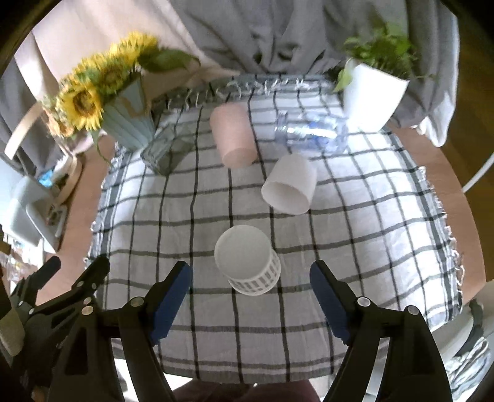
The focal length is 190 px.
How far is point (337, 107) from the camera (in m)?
0.379
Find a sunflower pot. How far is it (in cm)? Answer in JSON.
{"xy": [127, 120], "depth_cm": 30.5}
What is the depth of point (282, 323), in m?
0.207
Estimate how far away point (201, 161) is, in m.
0.338
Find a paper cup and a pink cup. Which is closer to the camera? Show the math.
Paper cup: pixel (289, 189), depth ≈ 22.6 cm
Pink cup: pixel (228, 120), depth ≈ 28.8 cm
Depths: 22.6 < 28.8
Closer to the camera: paper cup
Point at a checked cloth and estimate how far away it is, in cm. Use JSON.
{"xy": [374, 222], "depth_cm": 24.8}
